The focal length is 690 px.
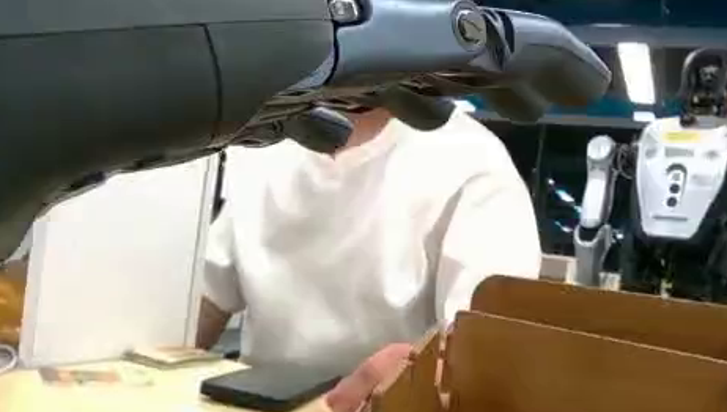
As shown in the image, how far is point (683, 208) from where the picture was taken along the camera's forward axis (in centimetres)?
185.8

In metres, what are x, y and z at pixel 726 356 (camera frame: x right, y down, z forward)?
(0.123, 0.051, 0.219)

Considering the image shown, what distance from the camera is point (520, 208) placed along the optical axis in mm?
865

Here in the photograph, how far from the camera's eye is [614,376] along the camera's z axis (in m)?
0.212

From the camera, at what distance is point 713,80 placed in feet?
6.541

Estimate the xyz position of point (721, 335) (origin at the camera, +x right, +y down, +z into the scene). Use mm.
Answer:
(121, 44, 220)

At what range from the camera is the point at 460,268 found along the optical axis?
0.816 metres

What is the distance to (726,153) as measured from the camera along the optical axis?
71.81 inches

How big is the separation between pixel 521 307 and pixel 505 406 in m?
0.039

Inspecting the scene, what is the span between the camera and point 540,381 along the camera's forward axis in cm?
22.6

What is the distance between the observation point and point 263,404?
0.539 metres

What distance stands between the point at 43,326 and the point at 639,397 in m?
0.530

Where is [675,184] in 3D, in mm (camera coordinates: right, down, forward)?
(883, -61, 1884)

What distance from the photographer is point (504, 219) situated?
33.38 inches
